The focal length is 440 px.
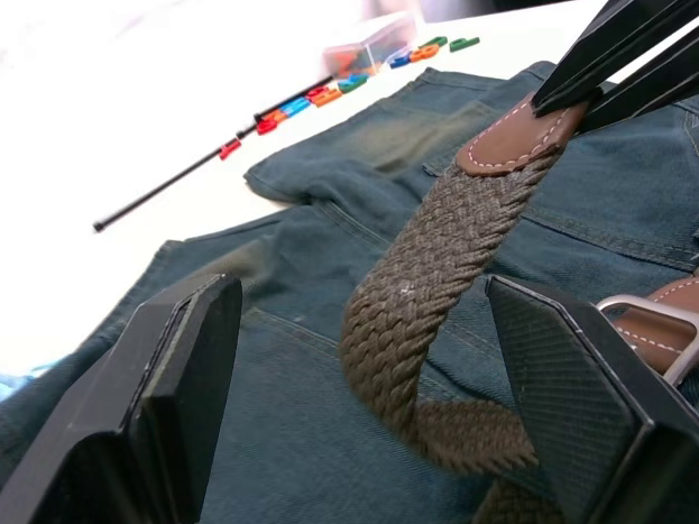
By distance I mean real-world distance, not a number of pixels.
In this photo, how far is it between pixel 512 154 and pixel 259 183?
1.245ft

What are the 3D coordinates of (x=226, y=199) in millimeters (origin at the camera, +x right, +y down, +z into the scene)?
(-140, -71, 499)

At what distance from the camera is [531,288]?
0.084 meters

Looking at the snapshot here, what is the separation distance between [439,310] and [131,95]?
58.6 centimetres

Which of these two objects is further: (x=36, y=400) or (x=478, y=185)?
(x=36, y=400)

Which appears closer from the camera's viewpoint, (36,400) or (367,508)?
(367,508)

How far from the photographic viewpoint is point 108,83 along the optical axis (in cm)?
53.6

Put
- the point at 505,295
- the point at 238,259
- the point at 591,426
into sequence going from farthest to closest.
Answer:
1. the point at 238,259
2. the point at 505,295
3. the point at 591,426

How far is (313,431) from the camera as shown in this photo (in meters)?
0.206

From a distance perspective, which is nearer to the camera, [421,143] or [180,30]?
[421,143]

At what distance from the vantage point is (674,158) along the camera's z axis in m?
0.255

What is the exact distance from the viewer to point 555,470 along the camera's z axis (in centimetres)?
7.3

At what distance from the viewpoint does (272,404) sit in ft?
0.750

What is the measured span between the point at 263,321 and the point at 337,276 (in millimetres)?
55

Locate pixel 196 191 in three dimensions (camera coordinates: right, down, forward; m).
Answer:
(-0.193, -0.089, 0.558)

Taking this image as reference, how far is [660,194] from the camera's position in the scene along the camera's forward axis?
238mm

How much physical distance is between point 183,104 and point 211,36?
10.1 cm

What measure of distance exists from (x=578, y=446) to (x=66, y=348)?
40.2 centimetres

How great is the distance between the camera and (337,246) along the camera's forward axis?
12.47 inches

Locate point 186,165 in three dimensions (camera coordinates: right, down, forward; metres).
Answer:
(-0.230, -0.136, 0.622)

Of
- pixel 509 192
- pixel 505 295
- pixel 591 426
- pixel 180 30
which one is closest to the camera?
pixel 591 426

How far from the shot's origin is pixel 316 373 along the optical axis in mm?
234

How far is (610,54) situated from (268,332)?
0.221m
